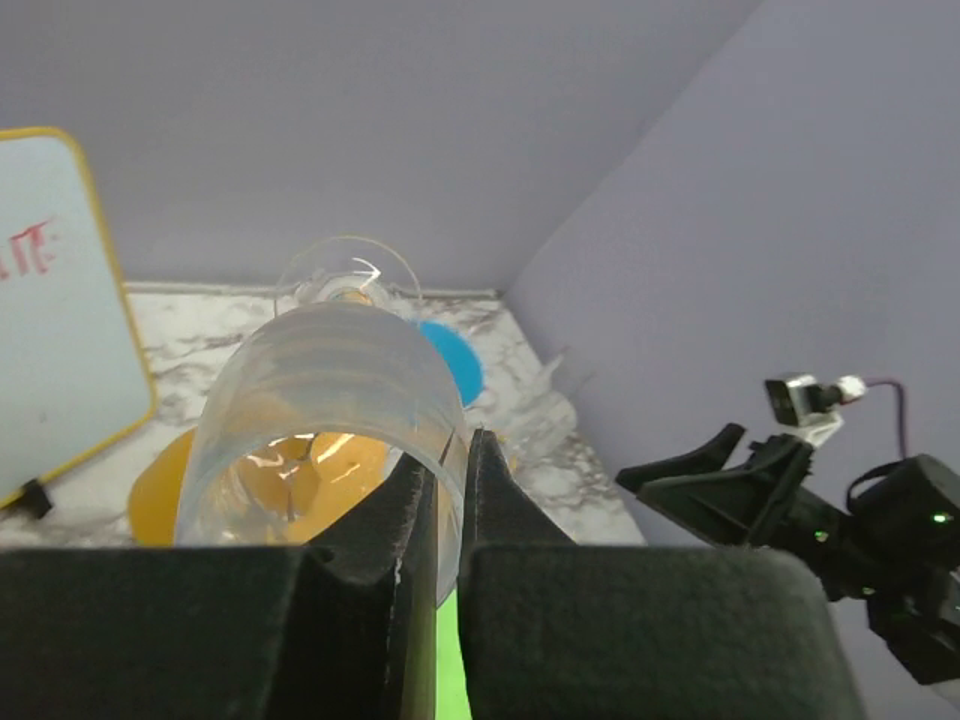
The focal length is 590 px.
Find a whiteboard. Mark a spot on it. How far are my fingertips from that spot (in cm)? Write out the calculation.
Where the fingertips would meet: at (458, 442), depth ≈ 14.9 cm
Whiteboard: at (75, 375), depth ≈ 51.7 cm
Ahead = object depth - fingertip depth = 51.7 - 14.9 = 36.8 cm
Right of the fingertips ≈ -35.7 cm
Down from the fingertips ≈ -1.1 cm
Total distance = √(ahead² + right² + down²) = √(36.8² + (-35.7)² + (-1.1)²) = 51.3 cm
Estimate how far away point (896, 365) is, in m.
0.744
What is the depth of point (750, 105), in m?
0.838
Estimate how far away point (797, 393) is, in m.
0.465
